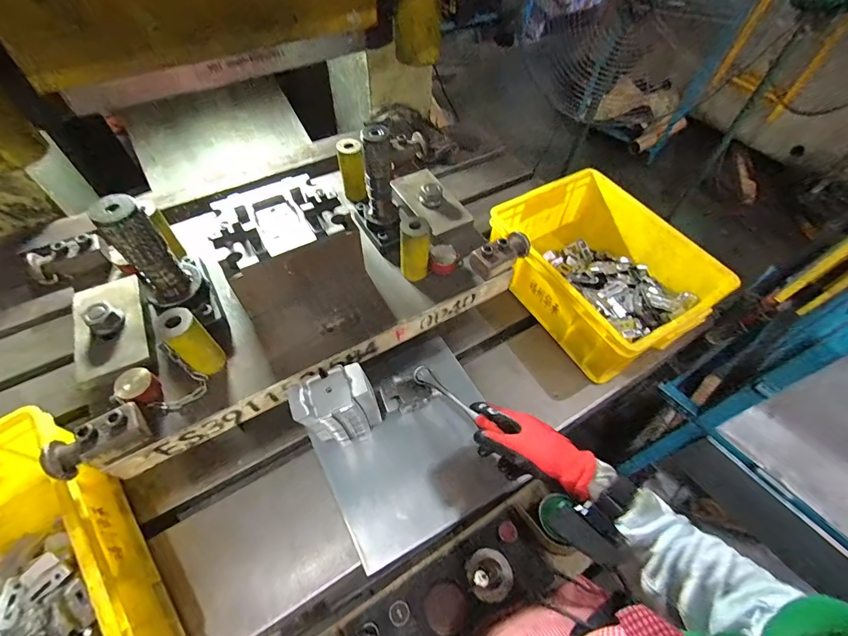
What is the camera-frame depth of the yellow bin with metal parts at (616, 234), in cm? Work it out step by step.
Opposite edges: (534, 188), (673, 343)
Physical size across the view ≈ 38.0 cm
Apparent size = √((673 - 534)² + (343 - 188)²) = 208 px
Focal length ≈ 390 px
Depth = focal length × physical size / apparent size = 390 × 38.0 / 208 = 71.2 cm
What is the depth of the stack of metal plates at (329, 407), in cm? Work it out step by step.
Opposite edges: (294, 420), (373, 387)
Physical size across the view ≈ 11.5 cm
Apparent size = √((373 - 294)² + (420 - 387)²) = 86 px
Depth = focal length × physical size / apparent size = 390 × 11.5 / 86 = 52.2 cm
